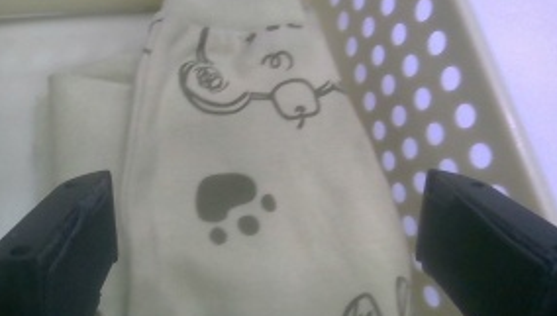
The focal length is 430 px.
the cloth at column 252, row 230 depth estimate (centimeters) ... 15.9
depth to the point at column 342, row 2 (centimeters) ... 21.8
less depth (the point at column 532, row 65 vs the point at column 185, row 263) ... point at column 185, row 263
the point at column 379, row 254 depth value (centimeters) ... 16.6
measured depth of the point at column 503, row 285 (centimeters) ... 7.7
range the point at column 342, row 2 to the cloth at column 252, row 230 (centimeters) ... 12.6
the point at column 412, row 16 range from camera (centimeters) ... 17.8
